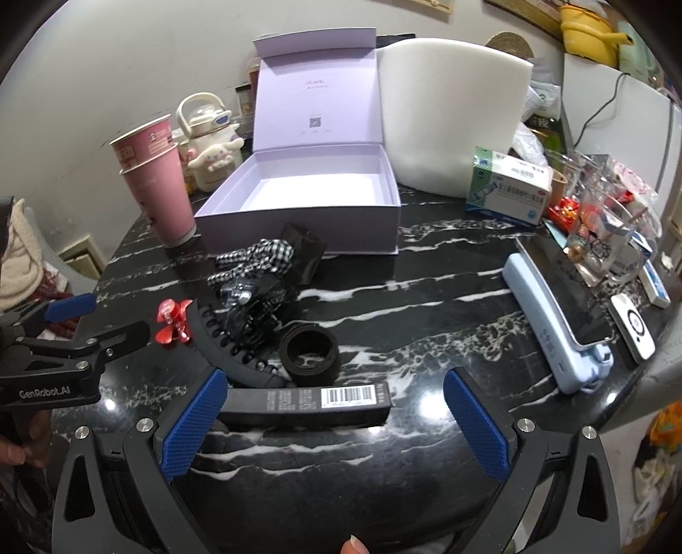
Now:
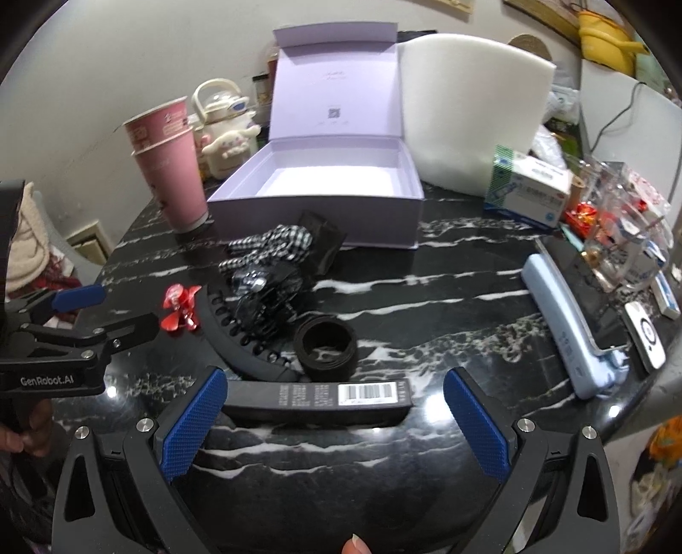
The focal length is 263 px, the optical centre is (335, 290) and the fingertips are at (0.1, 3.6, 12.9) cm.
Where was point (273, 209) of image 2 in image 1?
[257, 223]
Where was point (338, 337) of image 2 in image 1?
[321, 344]
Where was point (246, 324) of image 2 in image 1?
[235, 335]
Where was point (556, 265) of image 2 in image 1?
[537, 263]
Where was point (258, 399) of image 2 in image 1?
[248, 405]
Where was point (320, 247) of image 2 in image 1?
[302, 258]
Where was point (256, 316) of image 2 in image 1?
[244, 327]
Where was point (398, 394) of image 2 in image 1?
[377, 396]
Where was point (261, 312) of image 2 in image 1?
[249, 322]
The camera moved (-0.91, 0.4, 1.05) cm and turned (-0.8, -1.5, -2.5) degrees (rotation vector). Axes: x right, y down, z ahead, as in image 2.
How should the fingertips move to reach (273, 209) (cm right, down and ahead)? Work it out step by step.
Same point in image 1: (257, 223)
Lens distortion: small
Without the rotation = (257, 223) rotated by (0.8, 1.5, 2.5) degrees = (267, 216)
Disparity in y = 216 − 209 = 7 px, too small to triangulate
Depth by eye ≈ 24.7 cm
Right of the camera ≈ -6.2 cm
Down from the camera ≈ -8.0 cm
Offset = (right, down, depth) − fingertips = (-6.2, -8.0, 24.7) − (0.1, 3.6, 12.9) = (-6.3, -11.6, 11.8) cm
Between the fingers? no
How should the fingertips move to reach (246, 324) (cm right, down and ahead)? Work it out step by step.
Same point in image 1: (235, 335)
Lens distortion: small
Without the rotation = (235, 335) rotated by (0.8, 1.5, 2.5) degrees = (241, 327)
Disparity in x = 241 − 246 = -5 px, too small to triangulate
Depth by eye ≈ 18.6 cm
Right of the camera ≈ -6.6 cm
Down from the camera ≈ 2.5 cm
Offset = (right, down, depth) − fingertips = (-6.6, 2.5, 18.6) − (0.1, 3.6, 12.9) = (-6.7, -1.1, 5.7) cm
Between the fingers? no
